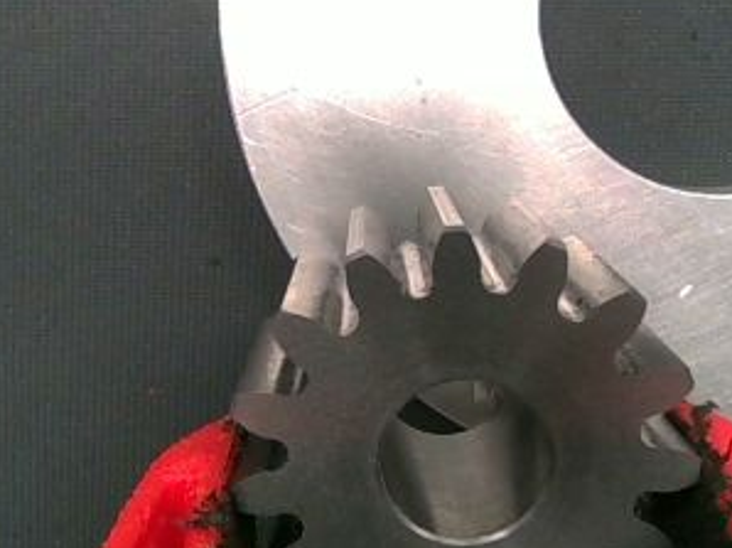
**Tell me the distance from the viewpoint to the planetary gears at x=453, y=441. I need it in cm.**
It's 10.0 cm away.

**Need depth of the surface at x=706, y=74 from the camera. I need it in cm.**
The surface at x=706, y=74 sits about 13.3 cm away.

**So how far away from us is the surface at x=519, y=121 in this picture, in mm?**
The camera is 129 mm from the surface at x=519, y=121.

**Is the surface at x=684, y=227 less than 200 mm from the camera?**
yes

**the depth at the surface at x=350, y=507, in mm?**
The surface at x=350, y=507 sits about 84 mm away.

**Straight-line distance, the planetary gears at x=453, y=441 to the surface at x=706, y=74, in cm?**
Around 6.8 cm, point to point.

